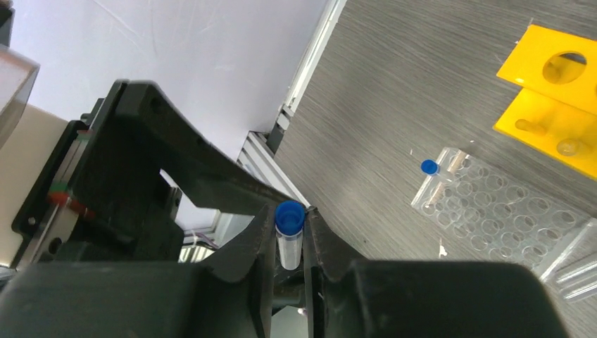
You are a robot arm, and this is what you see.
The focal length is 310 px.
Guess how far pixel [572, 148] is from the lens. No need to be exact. 20cm.
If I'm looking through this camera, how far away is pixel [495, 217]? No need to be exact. 30cm.
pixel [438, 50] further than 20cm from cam Yes.
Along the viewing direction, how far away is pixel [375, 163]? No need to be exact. 41cm.
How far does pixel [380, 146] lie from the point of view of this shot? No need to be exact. 41cm.
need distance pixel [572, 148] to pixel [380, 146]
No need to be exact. 22cm.
